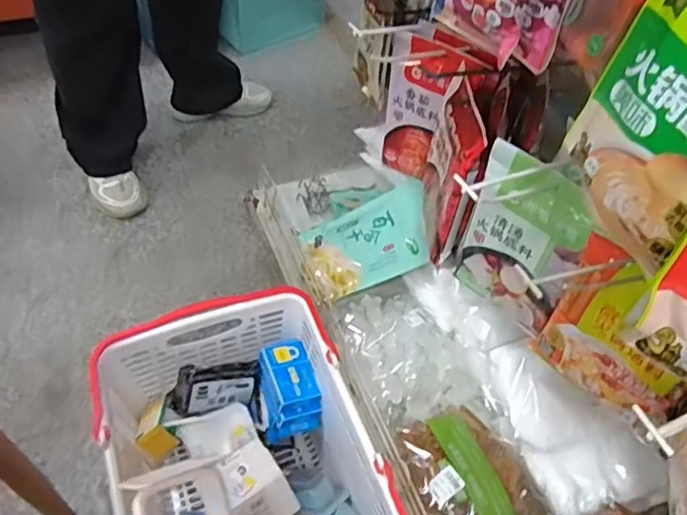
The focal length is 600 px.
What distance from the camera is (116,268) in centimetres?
119.3

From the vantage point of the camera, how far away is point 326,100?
1.523 m

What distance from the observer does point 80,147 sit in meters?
1.199

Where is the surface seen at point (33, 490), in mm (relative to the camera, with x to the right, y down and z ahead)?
(-334, 251, 677)

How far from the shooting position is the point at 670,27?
0.397 metres

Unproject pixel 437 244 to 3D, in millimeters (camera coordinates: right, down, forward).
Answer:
(125, -17, 793)

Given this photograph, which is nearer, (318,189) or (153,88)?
(318,189)

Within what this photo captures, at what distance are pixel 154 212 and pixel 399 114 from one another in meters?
0.657

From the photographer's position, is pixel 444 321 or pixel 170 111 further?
pixel 170 111

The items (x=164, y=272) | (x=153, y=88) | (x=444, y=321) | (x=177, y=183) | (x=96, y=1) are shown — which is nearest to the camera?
(x=444, y=321)

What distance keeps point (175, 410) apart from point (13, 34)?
113.4 centimetres

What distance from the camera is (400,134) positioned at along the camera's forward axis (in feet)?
2.943

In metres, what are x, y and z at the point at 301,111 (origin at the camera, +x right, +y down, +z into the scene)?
(-0.105, -0.368, 1.515)

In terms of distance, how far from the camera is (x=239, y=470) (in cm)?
79.0

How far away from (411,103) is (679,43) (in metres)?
0.477

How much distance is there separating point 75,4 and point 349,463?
87.0 centimetres

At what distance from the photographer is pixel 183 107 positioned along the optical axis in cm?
141.8

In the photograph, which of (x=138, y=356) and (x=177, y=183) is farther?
(x=177, y=183)

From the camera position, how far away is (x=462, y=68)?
0.736m

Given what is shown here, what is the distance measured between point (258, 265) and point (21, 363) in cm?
44.4

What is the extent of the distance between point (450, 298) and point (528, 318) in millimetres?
153

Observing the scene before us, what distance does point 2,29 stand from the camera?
4.946 ft

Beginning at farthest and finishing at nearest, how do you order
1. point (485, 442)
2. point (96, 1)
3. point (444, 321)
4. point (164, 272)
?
1. point (164, 272)
2. point (96, 1)
3. point (444, 321)
4. point (485, 442)
